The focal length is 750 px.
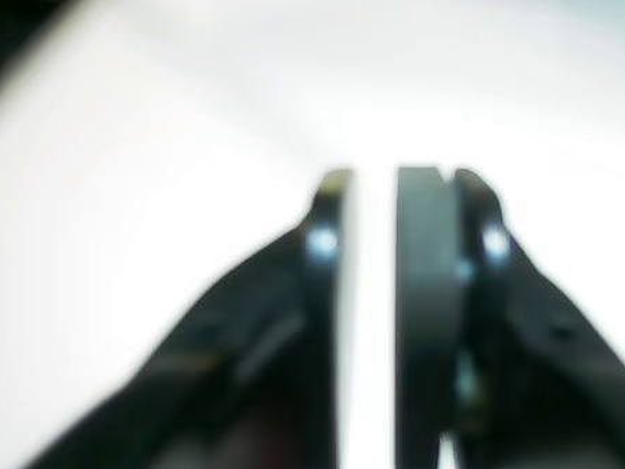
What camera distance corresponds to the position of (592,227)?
0.317 m

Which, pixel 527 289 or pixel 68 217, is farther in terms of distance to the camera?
pixel 68 217

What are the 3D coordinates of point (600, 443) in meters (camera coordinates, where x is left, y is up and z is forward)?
(-0.027, -0.019, 0.067)

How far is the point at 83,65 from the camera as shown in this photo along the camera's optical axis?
0.418 metres

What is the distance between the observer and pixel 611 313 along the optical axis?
0.289m

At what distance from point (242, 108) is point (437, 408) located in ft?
1.004

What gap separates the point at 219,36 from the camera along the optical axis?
42.7 centimetres

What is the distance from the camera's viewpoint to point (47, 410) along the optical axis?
28.4 centimetres

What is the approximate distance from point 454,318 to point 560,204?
0.252m

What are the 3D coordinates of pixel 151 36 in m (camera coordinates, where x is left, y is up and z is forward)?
(0.087, 0.109, 0.431)

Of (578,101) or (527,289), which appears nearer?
(527,289)

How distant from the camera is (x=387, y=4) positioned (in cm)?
43.5

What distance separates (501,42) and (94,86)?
217 mm

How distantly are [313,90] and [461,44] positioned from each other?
8.7 cm

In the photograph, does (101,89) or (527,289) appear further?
(101,89)

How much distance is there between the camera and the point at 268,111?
1.259 ft

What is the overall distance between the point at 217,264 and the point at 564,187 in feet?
0.519

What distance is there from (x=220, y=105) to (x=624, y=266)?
210 millimetres

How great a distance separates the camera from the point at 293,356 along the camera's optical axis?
0.090 m

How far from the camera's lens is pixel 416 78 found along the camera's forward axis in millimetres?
391

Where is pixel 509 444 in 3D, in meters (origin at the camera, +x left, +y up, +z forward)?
(-0.025, -0.026, 0.091)
